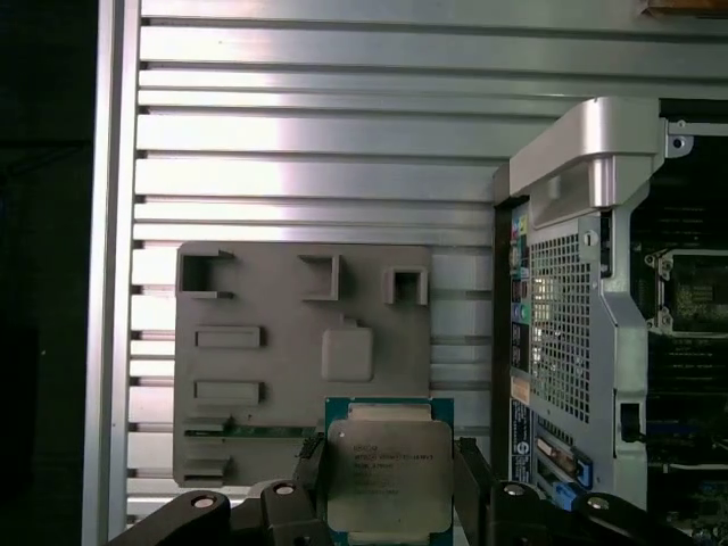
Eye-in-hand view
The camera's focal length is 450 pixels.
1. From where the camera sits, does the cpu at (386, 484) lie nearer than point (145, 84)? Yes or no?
Yes
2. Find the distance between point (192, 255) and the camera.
The image puts point (192, 255) at a depth of 35.2 centimetres.
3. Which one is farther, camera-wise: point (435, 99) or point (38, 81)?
Comparing point (435, 99) with point (38, 81), the object at greater depth is point (38, 81).
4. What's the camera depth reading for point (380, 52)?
Looking through the camera, point (380, 52) is about 40.0 centimetres away.
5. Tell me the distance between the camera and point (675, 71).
The image puts point (675, 71) at a depth of 40.6 centimetres.
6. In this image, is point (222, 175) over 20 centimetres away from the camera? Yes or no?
Yes
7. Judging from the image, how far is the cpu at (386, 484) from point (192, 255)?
As the crow flies, the cpu at (386, 484) to point (192, 255) is 26.0 centimetres.
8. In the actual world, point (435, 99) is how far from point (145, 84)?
The distance separating point (435, 99) and point (145, 84) is roughly 25.8 centimetres.
